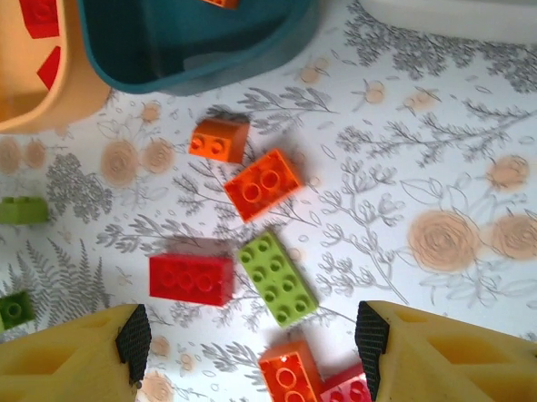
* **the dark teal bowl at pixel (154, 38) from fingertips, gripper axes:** left: 79 mm, up: 57 mm, forward: 250 mm
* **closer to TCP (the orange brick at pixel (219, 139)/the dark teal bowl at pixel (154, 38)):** the orange brick
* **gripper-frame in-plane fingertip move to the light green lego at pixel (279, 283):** right: 21 mm, down: 99 mm
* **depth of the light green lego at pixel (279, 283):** 252 mm
